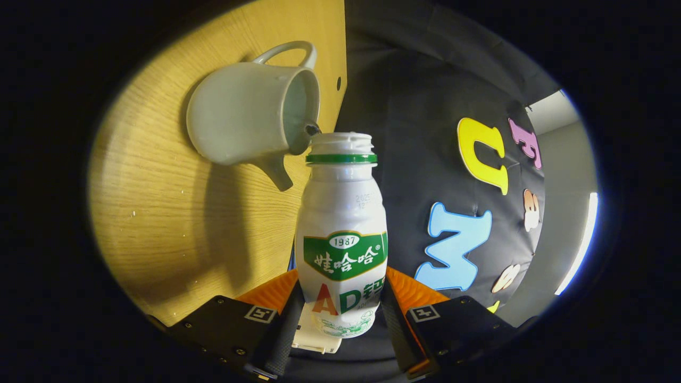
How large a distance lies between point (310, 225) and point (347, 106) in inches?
23.48

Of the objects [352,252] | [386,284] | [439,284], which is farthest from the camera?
[439,284]

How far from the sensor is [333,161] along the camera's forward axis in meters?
0.080

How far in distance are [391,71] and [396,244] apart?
2.353ft

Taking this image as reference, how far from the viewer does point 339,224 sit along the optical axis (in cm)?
7.8

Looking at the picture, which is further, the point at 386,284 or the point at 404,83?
the point at 404,83

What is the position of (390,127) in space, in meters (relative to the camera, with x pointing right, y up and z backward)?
(0.159, 0.257, -0.506)

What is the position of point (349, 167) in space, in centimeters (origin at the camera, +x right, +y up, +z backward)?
(0.4, 1.6, -8.1)

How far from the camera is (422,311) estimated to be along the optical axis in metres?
0.061

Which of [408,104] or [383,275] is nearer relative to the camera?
[383,275]

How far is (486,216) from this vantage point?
0.446 m

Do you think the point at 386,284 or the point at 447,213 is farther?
the point at 447,213

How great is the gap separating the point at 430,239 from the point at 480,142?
0.469m

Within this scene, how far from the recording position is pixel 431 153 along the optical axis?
0.482 meters

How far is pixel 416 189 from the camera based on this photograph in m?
0.476

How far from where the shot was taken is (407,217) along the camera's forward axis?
1.541 ft

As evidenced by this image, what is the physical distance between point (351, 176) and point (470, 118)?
0.738m

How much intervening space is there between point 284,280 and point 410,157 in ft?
1.654

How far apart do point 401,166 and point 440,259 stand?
360 mm

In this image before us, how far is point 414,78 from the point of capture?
0.478 meters

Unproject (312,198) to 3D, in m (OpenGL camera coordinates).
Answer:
(-0.015, -0.002, -0.085)

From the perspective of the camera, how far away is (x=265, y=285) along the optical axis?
3.78 inches

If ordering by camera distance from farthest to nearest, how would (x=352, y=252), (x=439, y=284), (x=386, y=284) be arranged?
(x=439, y=284)
(x=386, y=284)
(x=352, y=252)
